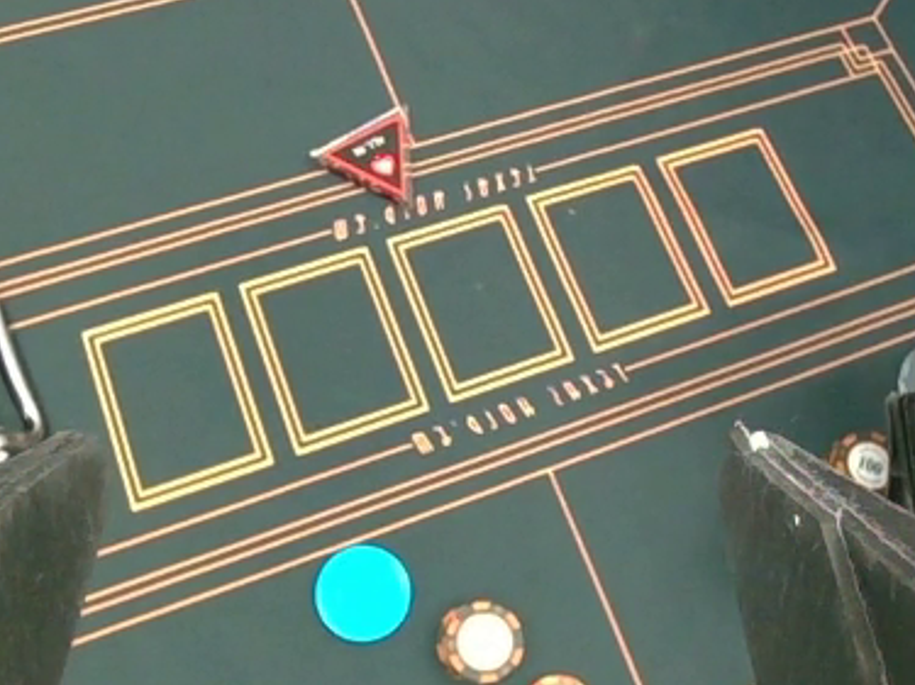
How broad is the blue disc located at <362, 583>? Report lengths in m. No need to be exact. Maybe 0.05 m.
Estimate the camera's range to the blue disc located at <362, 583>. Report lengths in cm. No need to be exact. Looks like 56 cm.
